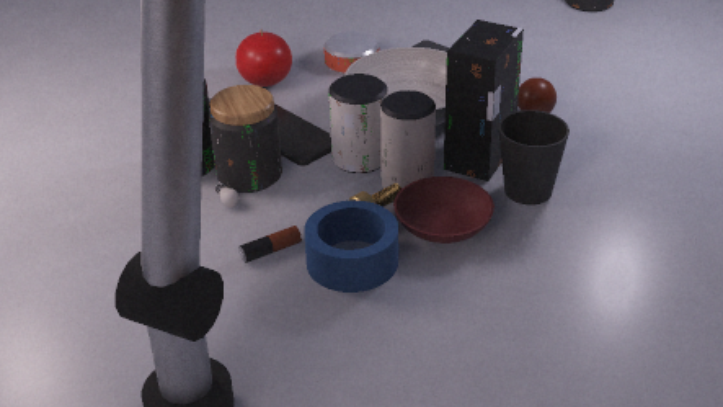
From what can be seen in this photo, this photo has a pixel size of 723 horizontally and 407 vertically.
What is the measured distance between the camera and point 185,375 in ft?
2.840

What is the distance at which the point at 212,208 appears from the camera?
1.184m

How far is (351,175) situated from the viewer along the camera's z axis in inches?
48.57

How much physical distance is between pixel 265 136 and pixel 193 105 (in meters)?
0.410

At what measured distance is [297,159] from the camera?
1.252 metres

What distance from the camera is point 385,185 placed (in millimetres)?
1191

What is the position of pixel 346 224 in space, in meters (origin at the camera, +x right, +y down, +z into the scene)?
(-0.016, 0.024, 1.111)

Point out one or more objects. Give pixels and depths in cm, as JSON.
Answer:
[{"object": "can", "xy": [356, 121], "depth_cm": 118.6}, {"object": "ball", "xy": [537, 95], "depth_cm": 129.9}]

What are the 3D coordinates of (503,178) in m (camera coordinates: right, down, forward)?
(0.177, -0.031, 1.188)

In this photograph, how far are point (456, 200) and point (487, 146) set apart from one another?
0.264 ft

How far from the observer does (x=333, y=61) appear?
1444 millimetres

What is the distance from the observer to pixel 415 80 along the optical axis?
4.582 ft

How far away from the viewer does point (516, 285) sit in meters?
1.056
